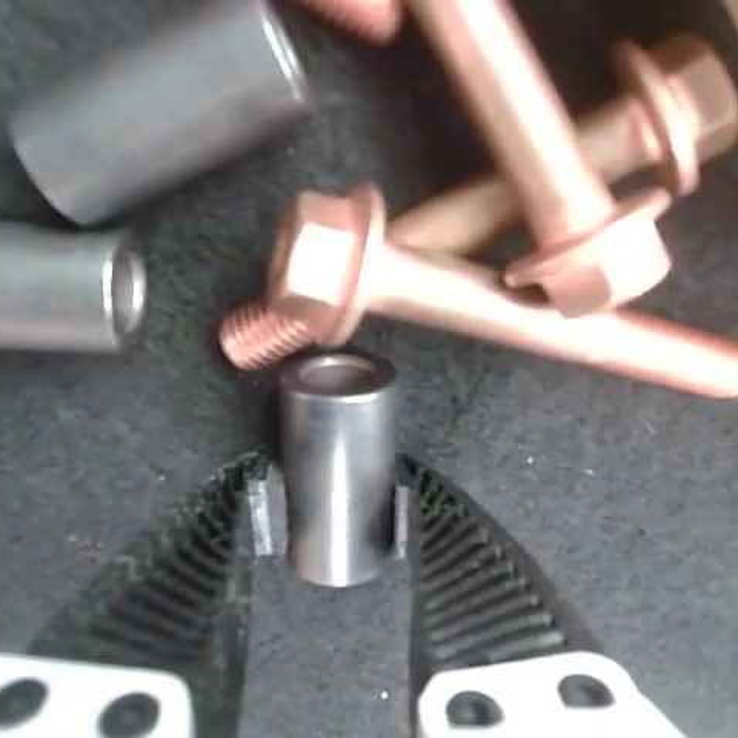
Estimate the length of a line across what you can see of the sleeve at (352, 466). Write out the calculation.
True span ~ 1.8 cm
Edges: (283, 468), (394, 465)
Apparent span = sqrt((394 - 283)**2 + (468 - 465)**2) = 111 px
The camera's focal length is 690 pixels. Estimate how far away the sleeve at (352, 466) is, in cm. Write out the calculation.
Depth = focal length * true span / apparent span = 690 * 1.8 / 111 = 11.2 cm
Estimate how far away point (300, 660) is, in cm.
13.9
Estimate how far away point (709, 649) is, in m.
0.14
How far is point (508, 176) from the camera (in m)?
0.09
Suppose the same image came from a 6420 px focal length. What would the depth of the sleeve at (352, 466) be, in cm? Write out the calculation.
Depth = focal length * true span / apparent span = 6420 * 1.8 / 111 = 104.1 cm
